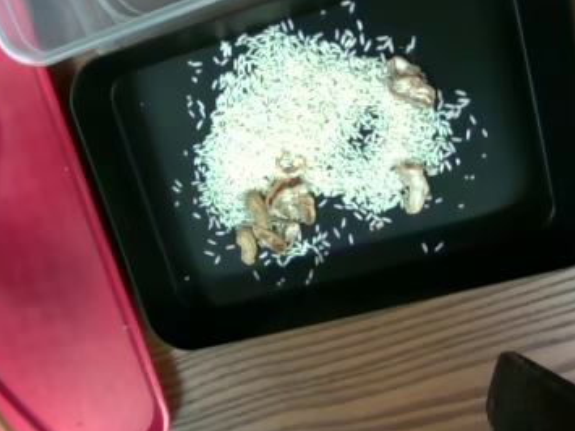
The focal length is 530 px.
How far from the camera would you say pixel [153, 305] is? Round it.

~13 in.

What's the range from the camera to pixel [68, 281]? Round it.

~14 in.

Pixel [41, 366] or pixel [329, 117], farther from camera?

Pixel [41, 366].

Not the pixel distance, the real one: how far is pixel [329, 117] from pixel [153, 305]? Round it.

~6 in.

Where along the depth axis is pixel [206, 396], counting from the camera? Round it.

~15 in.

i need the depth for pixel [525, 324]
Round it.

~14 in.

